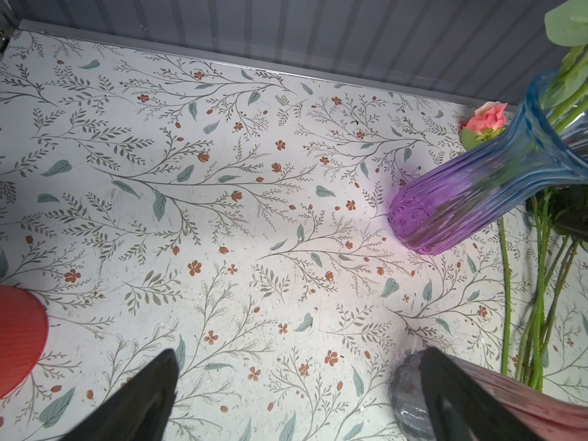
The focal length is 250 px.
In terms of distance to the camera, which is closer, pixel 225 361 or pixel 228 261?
pixel 225 361

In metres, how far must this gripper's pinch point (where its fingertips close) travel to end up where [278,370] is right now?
0.225

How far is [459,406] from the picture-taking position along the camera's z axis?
72mm

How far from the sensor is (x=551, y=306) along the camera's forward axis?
0.363 m

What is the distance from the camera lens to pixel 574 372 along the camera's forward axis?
355 millimetres

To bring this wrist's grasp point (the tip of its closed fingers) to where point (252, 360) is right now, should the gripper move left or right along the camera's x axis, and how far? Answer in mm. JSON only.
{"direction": "left", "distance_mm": 49}

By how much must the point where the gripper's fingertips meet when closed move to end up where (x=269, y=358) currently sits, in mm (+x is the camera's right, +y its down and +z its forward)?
(-29, 101, 196)

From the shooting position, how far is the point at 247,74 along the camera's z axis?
430 millimetres

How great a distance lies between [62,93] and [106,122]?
7.3 cm

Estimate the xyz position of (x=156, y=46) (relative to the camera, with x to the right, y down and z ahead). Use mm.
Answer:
(-231, -274, 423)

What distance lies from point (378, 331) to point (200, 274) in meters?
0.239

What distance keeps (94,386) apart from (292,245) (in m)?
0.251

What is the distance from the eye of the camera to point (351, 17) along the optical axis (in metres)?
0.411

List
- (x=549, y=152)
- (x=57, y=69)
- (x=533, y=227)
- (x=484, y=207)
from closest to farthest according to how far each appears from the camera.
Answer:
1. (x=549, y=152)
2. (x=484, y=207)
3. (x=57, y=69)
4. (x=533, y=227)

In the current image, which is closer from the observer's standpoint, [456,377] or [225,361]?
[456,377]

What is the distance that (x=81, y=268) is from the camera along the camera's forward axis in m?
0.286

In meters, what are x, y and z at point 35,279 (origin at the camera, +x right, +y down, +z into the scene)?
(-0.281, 0.060, 0.275)

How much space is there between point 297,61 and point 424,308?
0.462m

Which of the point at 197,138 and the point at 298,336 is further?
the point at 197,138

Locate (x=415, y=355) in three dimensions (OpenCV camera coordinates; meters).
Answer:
(0.151, 0.157, 0.304)

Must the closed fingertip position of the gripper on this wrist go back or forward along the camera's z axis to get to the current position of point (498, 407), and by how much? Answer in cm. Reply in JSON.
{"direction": "back", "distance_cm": 3.0}

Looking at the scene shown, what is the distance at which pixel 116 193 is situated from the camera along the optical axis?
0.322 meters

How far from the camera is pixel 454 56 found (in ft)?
1.553

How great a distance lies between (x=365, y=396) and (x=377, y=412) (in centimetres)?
2.1

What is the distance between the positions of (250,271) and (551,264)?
1.622 ft

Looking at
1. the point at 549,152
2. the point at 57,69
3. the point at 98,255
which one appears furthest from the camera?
the point at 57,69

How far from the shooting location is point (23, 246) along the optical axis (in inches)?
11.17
